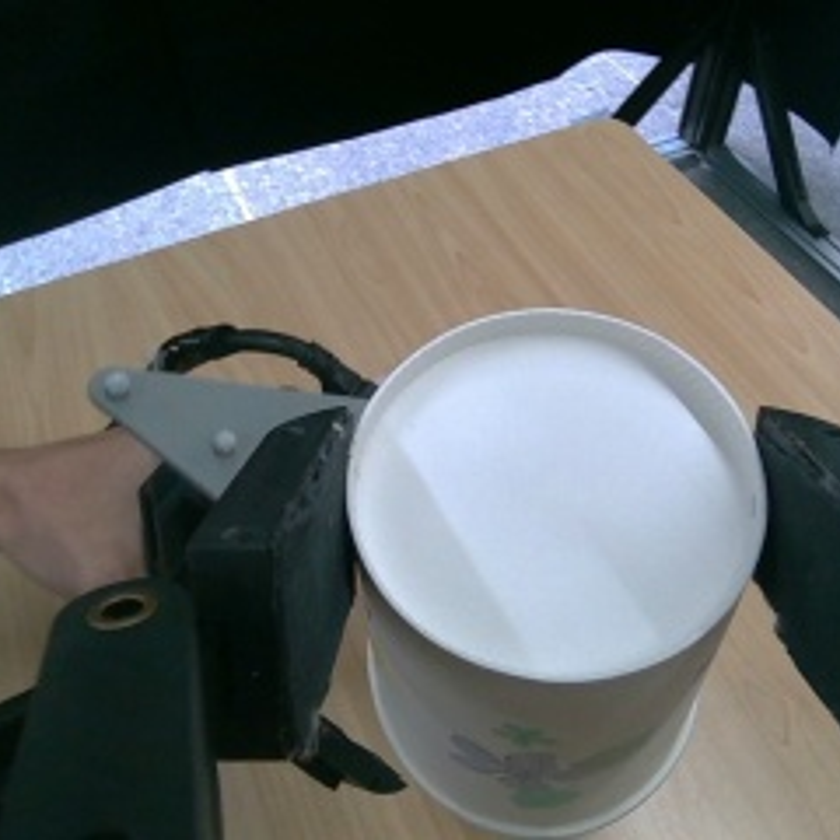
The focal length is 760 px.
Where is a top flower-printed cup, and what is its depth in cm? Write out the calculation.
Position in the image: (551, 526)
Endpoints: (365, 574), (750, 574)
Size in pixels = 750 − 365 = 385 px
Real size ≈ 4.3 cm
Depth = focal length × real size ÷ size in pixels = 760 × 4.3 ÷ 385 = 8.5 cm
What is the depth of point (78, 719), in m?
0.054
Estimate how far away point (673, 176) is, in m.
0.611
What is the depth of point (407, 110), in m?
1.445
